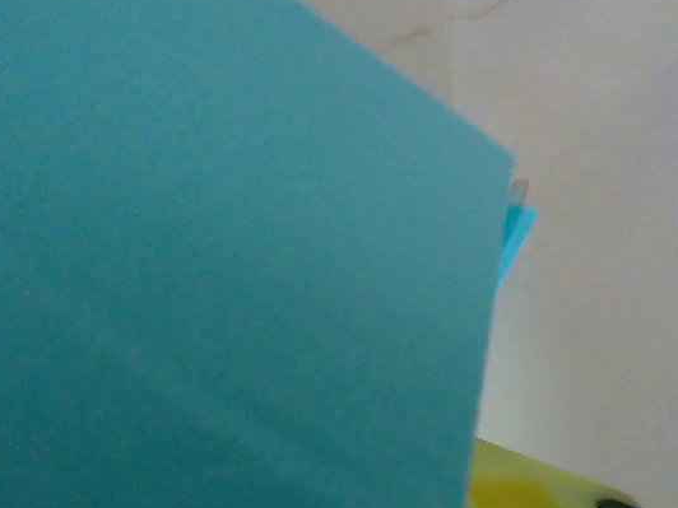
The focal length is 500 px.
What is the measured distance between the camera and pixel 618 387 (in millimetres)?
161

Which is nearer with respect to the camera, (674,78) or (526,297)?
(526,297)

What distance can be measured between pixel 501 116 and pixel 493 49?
29 mm

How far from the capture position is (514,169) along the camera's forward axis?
176 mm

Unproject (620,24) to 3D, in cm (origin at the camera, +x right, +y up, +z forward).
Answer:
(11.8, 9.6, 20.7)

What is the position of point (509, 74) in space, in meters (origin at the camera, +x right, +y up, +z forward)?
(0.064, 0.068, 0.188)

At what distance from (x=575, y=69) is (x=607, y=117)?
23 mm

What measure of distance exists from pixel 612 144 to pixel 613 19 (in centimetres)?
6.1

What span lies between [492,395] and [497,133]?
92mm

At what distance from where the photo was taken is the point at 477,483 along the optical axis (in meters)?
0.069

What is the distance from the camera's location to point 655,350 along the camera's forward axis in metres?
0.167

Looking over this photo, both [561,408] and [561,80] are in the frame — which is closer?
[561,408]

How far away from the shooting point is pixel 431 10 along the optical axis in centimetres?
18.9

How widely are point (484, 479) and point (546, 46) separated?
0.180m

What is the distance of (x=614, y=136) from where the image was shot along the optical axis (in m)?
0.190

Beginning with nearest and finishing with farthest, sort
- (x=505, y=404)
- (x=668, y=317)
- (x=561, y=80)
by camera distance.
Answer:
(x=505, y=404) → (x=668, y=317) → (x=561, y=80)

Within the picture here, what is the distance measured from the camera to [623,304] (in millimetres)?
170

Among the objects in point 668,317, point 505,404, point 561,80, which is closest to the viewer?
point 505,404

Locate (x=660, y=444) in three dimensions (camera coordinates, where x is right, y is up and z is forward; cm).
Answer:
(10.5, -6.3, 15.8)

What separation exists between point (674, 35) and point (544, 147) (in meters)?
0.094

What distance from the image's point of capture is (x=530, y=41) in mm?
195

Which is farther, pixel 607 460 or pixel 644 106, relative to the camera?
pixel 644 106

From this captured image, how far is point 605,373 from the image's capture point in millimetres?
161
